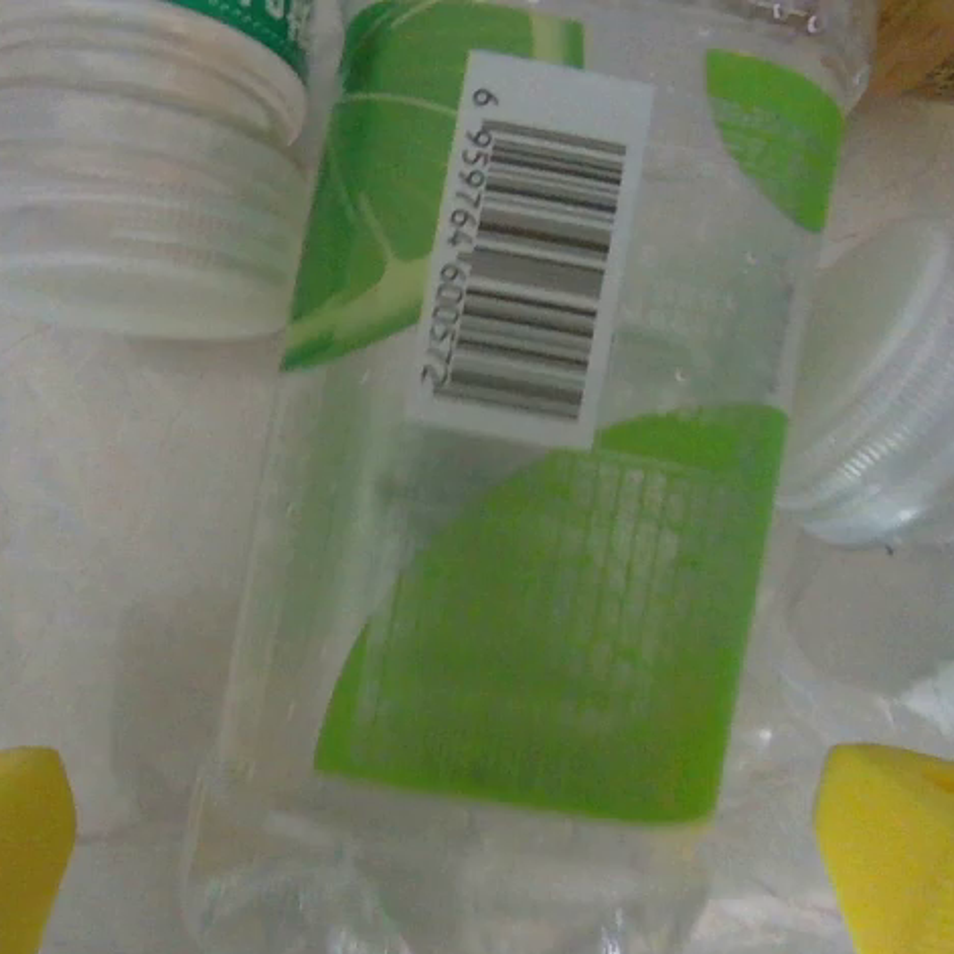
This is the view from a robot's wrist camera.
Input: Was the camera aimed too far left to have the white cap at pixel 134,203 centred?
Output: no
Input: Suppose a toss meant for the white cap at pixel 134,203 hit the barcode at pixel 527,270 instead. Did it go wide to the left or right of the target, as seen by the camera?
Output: right
